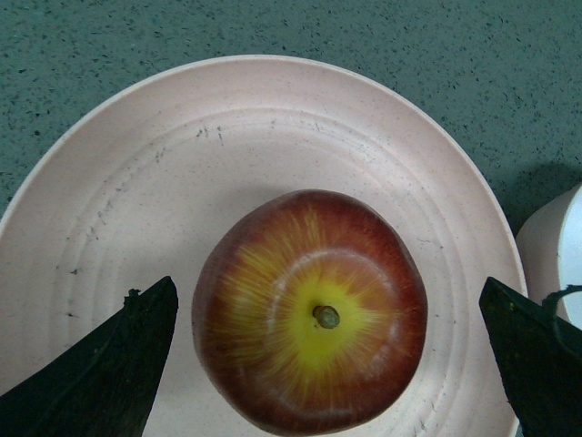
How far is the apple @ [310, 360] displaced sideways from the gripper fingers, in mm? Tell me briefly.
Roughly 5 mm to the left for the apple.
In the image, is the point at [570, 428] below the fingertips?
Yes.
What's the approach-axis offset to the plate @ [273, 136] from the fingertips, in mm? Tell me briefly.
Around 98 mm forward.
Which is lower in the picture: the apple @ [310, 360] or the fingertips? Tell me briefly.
The apple @ [310, 360] is lower in the picture.
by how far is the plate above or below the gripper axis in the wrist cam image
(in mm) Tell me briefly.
The plate is 15 mm up.
